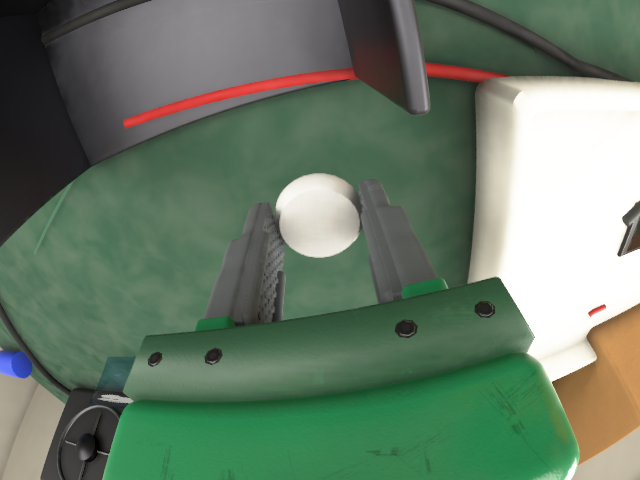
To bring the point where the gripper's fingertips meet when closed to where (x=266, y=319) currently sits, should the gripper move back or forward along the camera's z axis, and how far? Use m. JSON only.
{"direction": "back", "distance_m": 0.046}

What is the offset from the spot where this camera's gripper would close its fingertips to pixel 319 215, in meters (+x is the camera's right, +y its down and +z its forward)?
(0.000, 0.001, -0.012)

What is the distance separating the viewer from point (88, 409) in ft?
1.360

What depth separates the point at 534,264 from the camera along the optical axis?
0.929 ft

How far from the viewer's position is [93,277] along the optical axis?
0.290 metres

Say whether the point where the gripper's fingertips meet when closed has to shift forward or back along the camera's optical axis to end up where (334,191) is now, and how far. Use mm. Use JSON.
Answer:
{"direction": "back", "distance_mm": 18}

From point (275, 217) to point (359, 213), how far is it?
40mm

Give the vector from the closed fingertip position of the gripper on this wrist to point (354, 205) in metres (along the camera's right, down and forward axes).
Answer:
(0.016, -0.004, -0.013)

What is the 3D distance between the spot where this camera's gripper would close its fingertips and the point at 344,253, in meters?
0.129

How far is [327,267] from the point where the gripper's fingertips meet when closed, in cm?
13.9

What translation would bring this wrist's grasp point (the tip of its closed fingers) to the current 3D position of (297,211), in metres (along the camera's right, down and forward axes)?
(-0.010, -0.001, -0.013)

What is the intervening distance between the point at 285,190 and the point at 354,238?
41 millimetres

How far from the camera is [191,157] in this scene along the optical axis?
0.719 feet

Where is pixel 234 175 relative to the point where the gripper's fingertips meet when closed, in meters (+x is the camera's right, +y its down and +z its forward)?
(-0.066, -0.038, 0.077)

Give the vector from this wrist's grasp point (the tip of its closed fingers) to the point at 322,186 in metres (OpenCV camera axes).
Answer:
(0.002, -0.011, -0.018)

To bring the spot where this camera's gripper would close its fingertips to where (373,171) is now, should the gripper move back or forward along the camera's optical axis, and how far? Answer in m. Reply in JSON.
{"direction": "forward", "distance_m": 0.079}

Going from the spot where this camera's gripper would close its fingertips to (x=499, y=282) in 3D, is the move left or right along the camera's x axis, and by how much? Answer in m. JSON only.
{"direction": "right", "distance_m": 0.042}

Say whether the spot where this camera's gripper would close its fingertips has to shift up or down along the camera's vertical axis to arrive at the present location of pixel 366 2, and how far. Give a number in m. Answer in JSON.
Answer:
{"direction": "up", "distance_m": 0.074}

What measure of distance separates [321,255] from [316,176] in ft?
0.133

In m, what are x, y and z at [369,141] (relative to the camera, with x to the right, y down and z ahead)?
(0.037, -0.073, 0.218)
